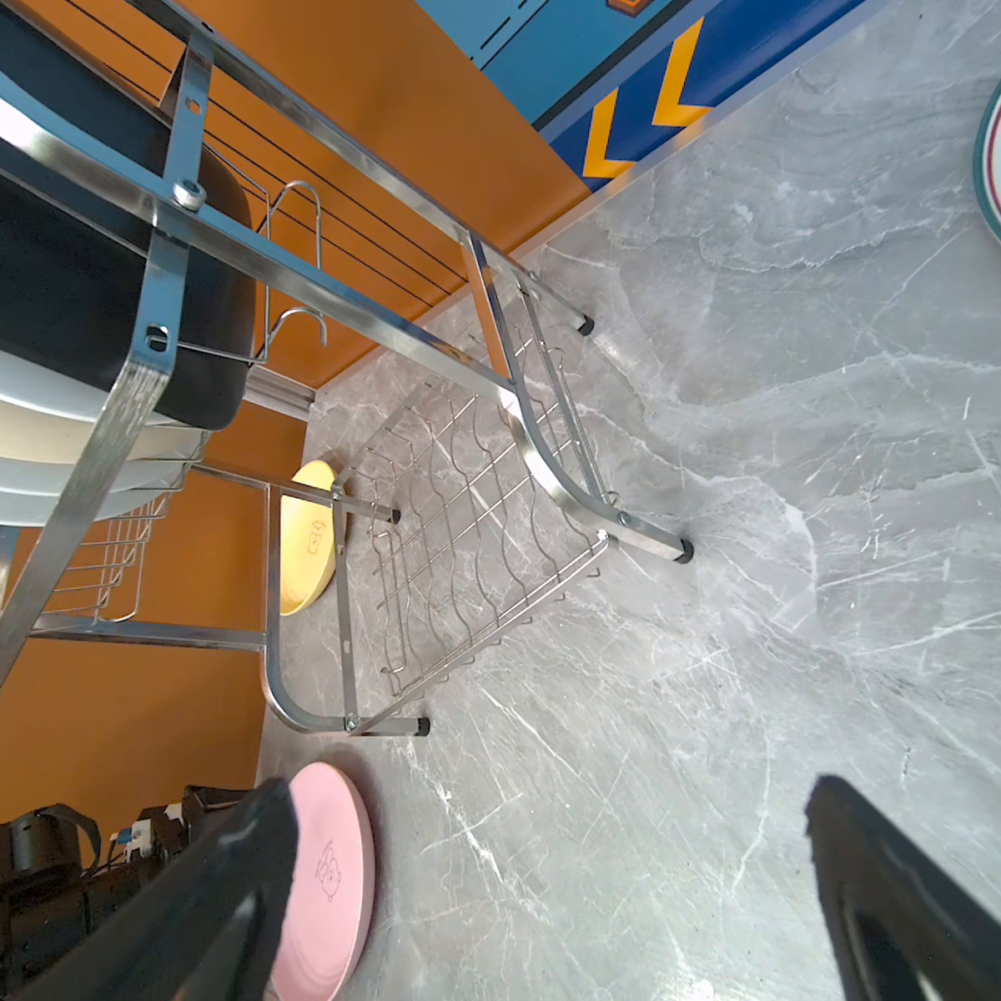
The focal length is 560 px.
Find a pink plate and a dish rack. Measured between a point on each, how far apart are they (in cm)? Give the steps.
Pink plate: at (333, 877), depth: about 57.9 cm
Dish rack: at (478, 526), depth: about 56.3 cm
Gap across the image: about 37.2 cm
Depth gap = 57.9 - 56.3 = 1.6 cm
Distance = sqrt(gap across the image^2 + depth gap^2) = sqrt(37.2^2 + 1.6^2) = 37.2 cm
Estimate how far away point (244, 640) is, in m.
0.461
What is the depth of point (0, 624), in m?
0.242
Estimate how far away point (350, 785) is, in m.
0.577
